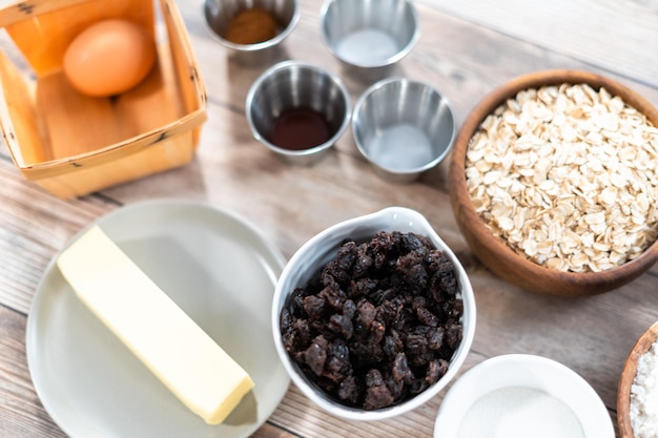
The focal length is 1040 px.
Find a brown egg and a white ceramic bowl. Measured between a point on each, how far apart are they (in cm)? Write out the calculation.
Brown egg: pixel (109, 58), depth ≈ 58.4 cm
White ceramic bowl: pixel (327, 253), depth ≈ 52.4 cm
Gap in the image plane ≈ 16.3 cm
Depth gap = 58.4 - 52.4 = 6.0 cm
Straight-line distance = √(gap in the image plane² + depth gap²) = √(16.3² + 6.0²) = 17.4 cm
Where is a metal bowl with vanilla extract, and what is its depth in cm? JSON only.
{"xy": [297, 110], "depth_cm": 62.8}
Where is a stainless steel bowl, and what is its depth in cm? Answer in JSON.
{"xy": [403, 128], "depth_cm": 62.6}
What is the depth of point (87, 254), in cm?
55.3
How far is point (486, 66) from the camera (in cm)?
63.3
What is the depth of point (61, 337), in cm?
56.6
